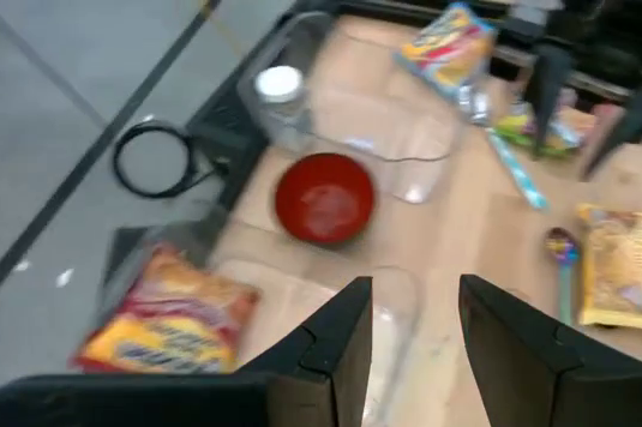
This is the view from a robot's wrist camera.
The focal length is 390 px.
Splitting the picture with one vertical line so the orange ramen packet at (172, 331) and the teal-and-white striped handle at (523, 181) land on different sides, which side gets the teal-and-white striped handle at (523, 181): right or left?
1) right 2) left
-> 1) right
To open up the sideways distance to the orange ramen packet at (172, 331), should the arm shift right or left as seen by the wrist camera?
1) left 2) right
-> 2) right
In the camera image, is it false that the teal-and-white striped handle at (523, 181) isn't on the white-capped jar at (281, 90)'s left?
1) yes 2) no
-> 2) no
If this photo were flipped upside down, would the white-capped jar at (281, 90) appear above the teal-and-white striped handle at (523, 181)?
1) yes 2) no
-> 2) no
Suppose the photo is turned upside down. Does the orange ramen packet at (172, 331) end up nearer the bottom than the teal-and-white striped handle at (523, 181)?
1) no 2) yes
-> 1) no
